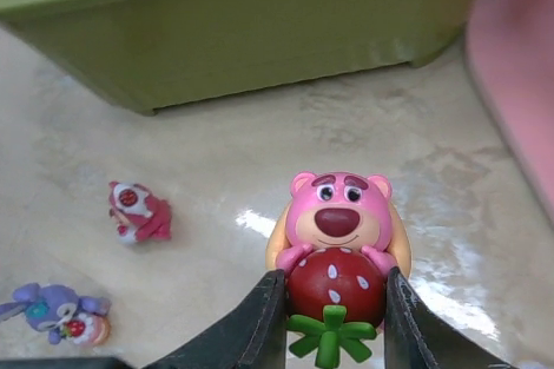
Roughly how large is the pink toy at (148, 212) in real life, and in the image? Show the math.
True span ≈ 4.6 cm
Opposite edges: (110, 212), (170, 212)
Apparent span = 170 - 110 = 60 px
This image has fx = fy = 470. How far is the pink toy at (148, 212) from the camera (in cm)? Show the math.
Depth = focal length * true span / apparent span = 470 * 4.6 / 60 = 36.0 cm
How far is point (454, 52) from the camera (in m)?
0.40
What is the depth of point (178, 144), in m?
0.41
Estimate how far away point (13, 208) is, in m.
0.42
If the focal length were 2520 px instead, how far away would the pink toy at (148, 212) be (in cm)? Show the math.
Depth = focal length * true span / apparent span = 2520 * 4.6 / 60 = 193.2 cm
